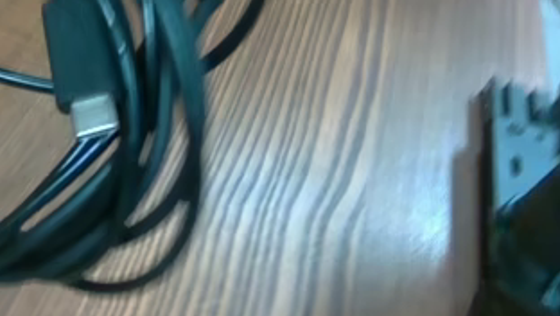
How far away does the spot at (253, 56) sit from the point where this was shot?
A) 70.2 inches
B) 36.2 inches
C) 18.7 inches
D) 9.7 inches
C
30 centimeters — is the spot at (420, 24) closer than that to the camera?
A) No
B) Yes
A
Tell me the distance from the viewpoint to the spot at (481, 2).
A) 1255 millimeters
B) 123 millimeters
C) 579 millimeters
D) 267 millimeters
C
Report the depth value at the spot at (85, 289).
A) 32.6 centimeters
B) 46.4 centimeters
A
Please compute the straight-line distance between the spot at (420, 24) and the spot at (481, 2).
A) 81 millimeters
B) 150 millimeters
A
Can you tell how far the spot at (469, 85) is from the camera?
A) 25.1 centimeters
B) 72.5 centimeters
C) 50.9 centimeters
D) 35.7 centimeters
C
